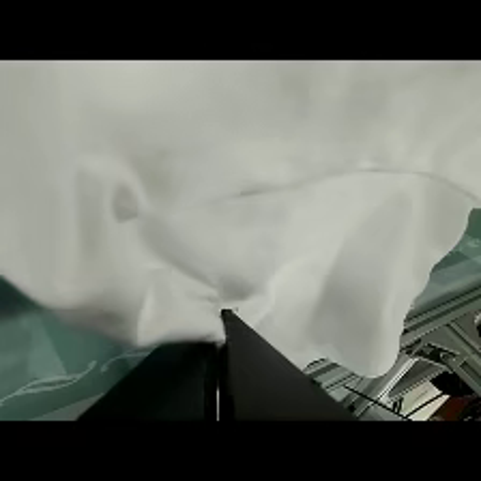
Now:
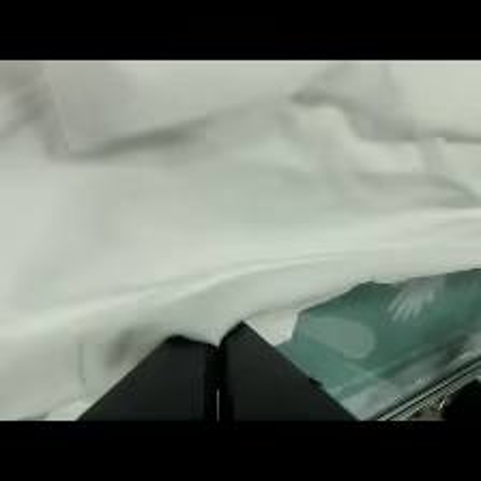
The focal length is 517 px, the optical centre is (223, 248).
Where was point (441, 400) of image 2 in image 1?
out of view
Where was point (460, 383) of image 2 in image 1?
out of view
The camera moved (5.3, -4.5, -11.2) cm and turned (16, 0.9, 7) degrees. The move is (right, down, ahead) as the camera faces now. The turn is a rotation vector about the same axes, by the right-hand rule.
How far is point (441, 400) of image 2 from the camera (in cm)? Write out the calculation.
Same point in image 1: out of view, so can't triangulate
Depth: about 61.8 cm
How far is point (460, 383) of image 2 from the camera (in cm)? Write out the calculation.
Same point in image 1: out of view, so can't triangulate
Depth: about 64.8 cm
